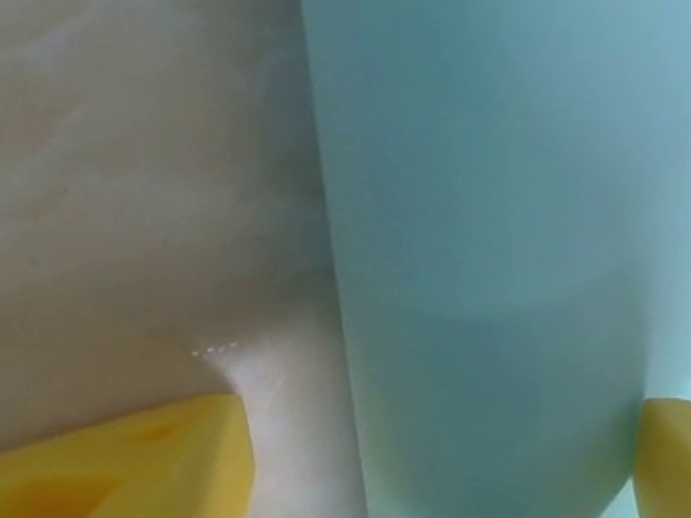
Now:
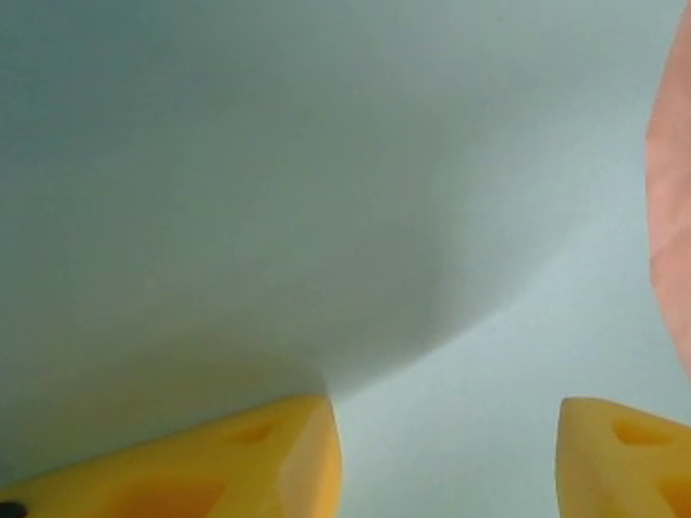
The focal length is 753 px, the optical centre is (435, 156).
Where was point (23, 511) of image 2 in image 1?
on the gripper
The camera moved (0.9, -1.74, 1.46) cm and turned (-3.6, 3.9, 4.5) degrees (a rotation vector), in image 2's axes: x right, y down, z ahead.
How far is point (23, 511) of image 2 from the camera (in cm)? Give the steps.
Same point in image 1: it moves with the camera, so can't triangulate
Depth: about 6.3 cm
